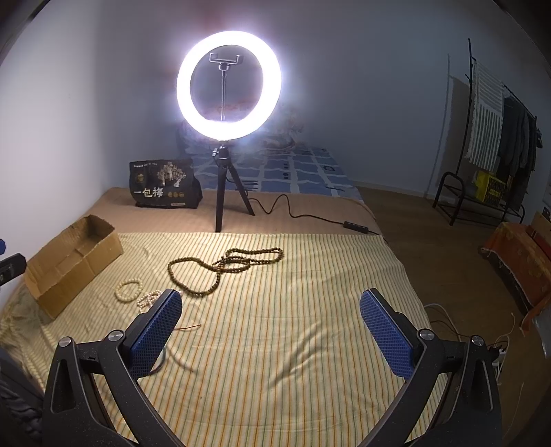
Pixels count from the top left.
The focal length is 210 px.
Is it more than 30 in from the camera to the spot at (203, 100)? no
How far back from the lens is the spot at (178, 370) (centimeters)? about 21.7 cm
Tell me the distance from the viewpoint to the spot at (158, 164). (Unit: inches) about 21.1 in
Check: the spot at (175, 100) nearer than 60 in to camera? yes
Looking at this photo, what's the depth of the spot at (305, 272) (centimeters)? about 39.2 cm
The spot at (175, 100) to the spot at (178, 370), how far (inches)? about 52.9 in
